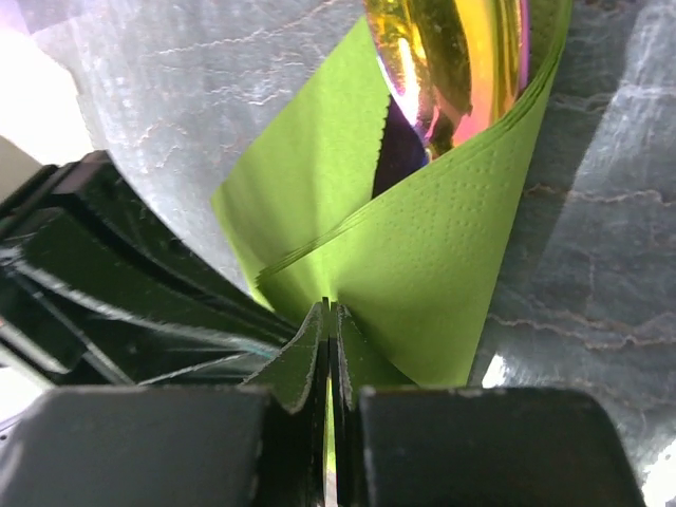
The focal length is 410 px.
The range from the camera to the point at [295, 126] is 144mm.
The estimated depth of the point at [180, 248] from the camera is 163mm.
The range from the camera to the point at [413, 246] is 113mm.
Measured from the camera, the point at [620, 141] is 73mm away.
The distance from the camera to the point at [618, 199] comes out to 77mm.
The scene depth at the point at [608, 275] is 83mm.
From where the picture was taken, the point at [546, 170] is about 85mm away.
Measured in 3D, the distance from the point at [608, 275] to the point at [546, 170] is 25mm.
